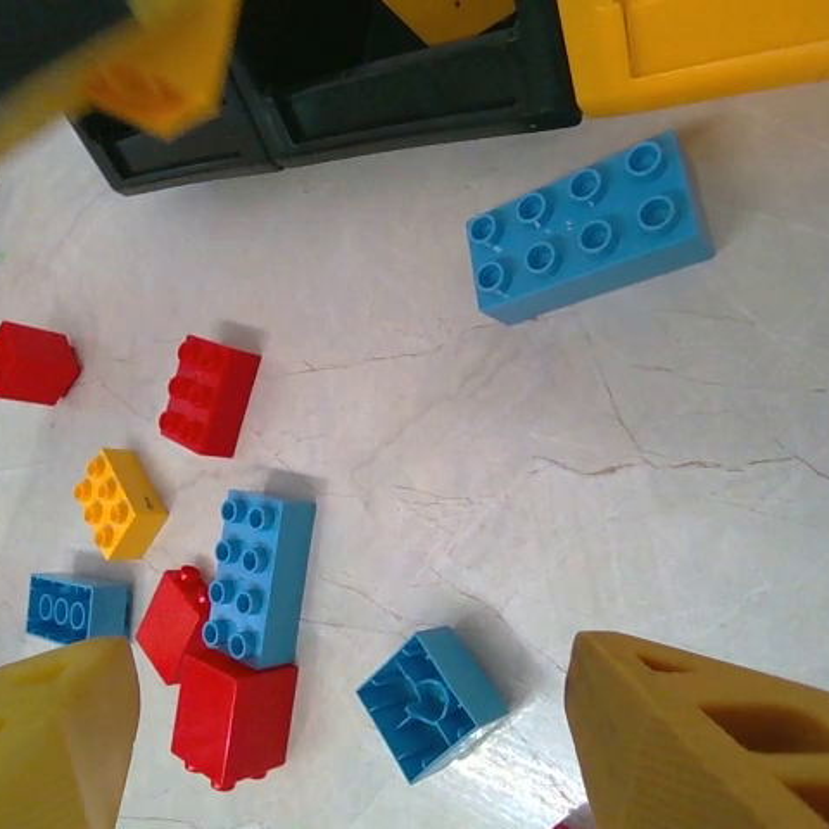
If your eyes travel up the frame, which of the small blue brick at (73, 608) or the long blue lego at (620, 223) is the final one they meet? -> the long blue lego
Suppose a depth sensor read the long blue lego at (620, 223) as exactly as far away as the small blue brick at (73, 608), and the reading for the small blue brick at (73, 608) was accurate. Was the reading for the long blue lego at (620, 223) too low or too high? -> too high
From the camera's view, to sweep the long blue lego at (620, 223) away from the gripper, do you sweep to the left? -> no
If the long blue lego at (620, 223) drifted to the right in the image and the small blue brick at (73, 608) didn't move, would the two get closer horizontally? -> no
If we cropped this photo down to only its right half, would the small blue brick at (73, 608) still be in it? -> no
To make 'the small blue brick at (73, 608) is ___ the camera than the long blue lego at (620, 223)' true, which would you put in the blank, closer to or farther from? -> farther from
